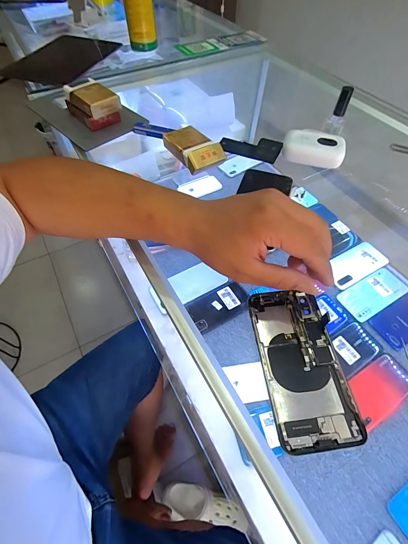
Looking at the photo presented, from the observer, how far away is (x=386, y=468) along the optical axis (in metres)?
0.435

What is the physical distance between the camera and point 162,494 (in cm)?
87.6

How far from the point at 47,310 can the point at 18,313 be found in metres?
0.125

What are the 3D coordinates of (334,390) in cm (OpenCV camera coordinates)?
(11.3, 10.3, 24.1)

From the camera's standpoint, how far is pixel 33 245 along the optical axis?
1.395 m

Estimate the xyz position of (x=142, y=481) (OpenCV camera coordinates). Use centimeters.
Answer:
(-16.9, 57.8, 76.5)

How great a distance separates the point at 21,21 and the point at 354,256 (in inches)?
61.77

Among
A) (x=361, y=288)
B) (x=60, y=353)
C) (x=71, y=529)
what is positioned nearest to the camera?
(x=71, y=529)

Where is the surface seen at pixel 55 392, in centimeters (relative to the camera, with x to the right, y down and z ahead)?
(-30.5, 24.8, 57.3)

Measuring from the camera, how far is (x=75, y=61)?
0.766m

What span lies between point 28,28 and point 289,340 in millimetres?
1614

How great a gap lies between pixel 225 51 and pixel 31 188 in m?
0.633

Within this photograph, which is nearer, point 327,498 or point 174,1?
point 327,498

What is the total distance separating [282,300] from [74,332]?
1166 millimetres

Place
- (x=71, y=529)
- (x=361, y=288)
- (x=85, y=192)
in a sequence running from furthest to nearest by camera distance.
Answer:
(x=361, y=288), (x=71, y=529), (x=85, y=192)

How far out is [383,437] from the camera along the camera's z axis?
45.6cm

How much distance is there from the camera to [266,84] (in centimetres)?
77.8

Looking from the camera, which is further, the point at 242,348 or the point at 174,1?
the point at 174,1

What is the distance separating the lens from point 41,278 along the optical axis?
4.424 ft

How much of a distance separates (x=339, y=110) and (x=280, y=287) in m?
0.346

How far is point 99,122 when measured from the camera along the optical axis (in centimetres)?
46.2

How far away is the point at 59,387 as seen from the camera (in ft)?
1.906

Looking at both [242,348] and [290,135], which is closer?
[290,135]
